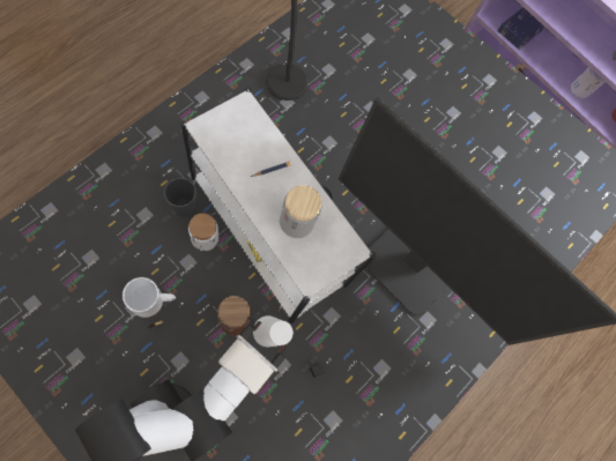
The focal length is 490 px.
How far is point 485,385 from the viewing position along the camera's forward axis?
2009 mm

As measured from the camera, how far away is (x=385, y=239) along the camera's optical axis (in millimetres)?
1342

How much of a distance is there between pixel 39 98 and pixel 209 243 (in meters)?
1.494

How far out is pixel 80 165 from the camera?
1.299 meters

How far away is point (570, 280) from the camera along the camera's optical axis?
34.87 inches

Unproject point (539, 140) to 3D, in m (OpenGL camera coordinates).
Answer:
(0.686, 0.268, -1.530)

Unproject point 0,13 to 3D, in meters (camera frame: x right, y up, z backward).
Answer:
(-1.491, 1.055, -2.269)

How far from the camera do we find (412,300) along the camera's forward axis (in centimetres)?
129.6

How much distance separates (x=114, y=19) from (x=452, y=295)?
206.7 centimetres

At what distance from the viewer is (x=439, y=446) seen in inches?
74.95

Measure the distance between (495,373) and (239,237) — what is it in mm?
1319

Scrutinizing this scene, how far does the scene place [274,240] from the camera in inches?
39.94

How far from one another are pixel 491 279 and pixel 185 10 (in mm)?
2067

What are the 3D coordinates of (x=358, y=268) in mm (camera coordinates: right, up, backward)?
(114, -87, -1124)

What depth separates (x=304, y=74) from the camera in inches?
58.06

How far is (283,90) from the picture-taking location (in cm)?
144.6

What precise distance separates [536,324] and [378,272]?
1.296 feet
